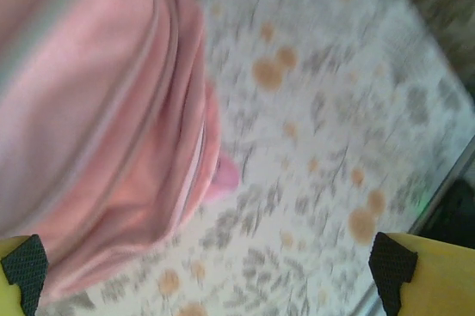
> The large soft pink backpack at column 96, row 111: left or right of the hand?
left
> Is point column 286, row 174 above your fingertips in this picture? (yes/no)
yes
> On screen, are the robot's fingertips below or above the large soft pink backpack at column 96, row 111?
below
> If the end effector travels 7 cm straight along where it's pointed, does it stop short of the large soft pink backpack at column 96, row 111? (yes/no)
yes
